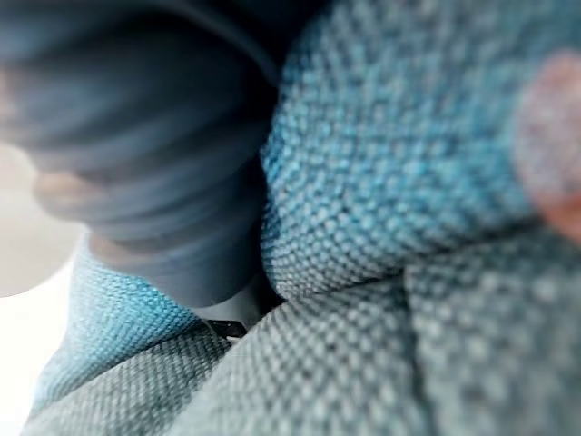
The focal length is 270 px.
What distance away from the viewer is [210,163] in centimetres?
5.3

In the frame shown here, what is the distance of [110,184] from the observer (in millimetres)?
50

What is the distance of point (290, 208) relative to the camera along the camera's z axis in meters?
0.059

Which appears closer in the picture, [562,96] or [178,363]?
[562,96]

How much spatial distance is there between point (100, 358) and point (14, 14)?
88mm

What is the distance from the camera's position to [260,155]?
0.199 feet

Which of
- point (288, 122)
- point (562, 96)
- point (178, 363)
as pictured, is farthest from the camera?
point (178, 363)

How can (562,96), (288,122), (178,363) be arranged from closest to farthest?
(562,96) < (288,122) < (178,363)

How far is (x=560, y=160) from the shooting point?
33 millimetres

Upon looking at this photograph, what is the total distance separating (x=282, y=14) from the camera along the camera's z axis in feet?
0.146

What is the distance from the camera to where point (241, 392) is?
0.188ft

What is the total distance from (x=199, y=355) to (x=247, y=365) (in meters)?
0.028

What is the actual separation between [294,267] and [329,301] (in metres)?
0.011

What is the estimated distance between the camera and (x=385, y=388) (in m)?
0.042

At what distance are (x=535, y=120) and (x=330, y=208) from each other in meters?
0.031

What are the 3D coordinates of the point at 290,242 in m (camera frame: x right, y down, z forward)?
(0.002, 0.003, 0.062)

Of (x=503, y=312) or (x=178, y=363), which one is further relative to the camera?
(x=178, y=363)

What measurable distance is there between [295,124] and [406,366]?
45 mm

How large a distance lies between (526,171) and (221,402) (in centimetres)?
6.9

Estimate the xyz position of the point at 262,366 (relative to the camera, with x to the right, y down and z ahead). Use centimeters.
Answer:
(-0.4, 2.9, 5.7)

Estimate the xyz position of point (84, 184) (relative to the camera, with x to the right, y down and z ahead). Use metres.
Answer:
(-0.036, -0.008, 0.050)

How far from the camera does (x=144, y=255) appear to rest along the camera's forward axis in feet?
0.205
